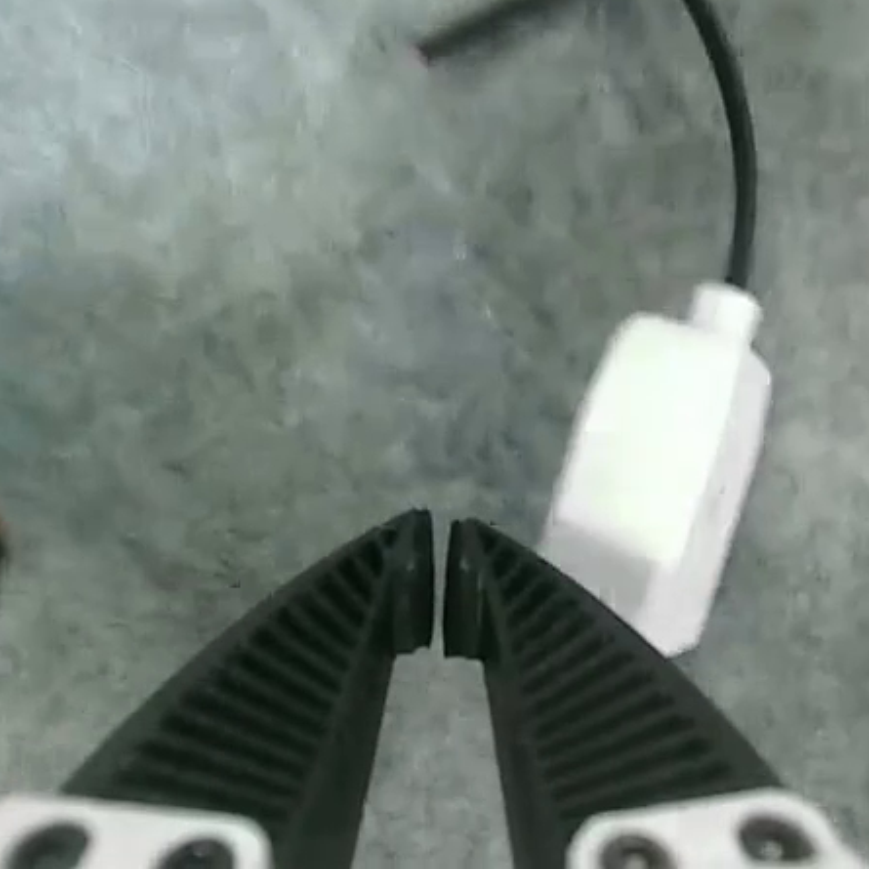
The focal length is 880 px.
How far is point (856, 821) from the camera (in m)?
0.15
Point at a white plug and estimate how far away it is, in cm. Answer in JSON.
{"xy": [666, 440], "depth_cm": 13.3}
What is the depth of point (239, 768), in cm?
8.3
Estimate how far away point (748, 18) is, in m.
0.15
